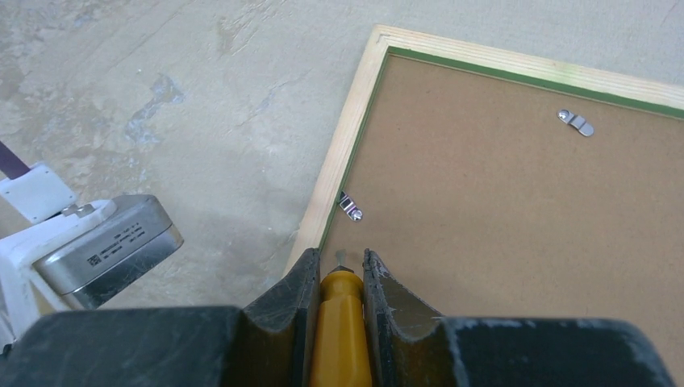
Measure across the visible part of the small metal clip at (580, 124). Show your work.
Actual size ~ 2.5 cm
Edges: (560, 110), (593, 133)
Apparent size = sqrt((593 - 560)**2 + (133 - 110)**2) = 40 px
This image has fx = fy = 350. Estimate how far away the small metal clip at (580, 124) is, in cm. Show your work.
Distance = focal length * actual size / apparent size = 350 * 2.5 / 40 = 21.9 cm
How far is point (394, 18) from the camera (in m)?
0.26
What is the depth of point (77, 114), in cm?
27.1
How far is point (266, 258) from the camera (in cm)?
22.8
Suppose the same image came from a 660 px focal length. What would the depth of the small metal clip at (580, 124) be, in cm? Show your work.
Distance = focal length * actual size / apparent size = 660 * 2.5 / 40 = 41.2 cm
